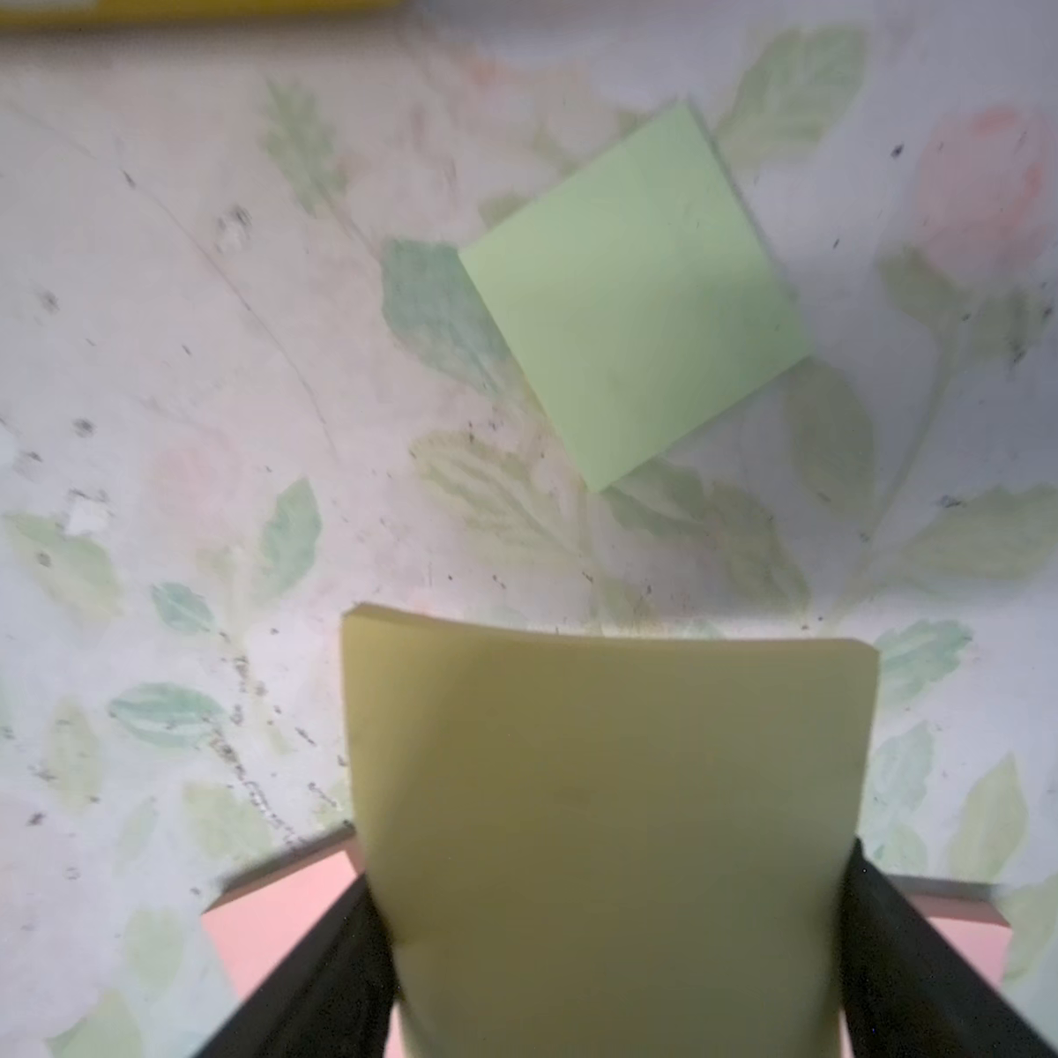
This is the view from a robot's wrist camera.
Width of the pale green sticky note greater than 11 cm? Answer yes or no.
No
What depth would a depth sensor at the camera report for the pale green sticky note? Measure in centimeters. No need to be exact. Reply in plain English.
18 cm, roughly.
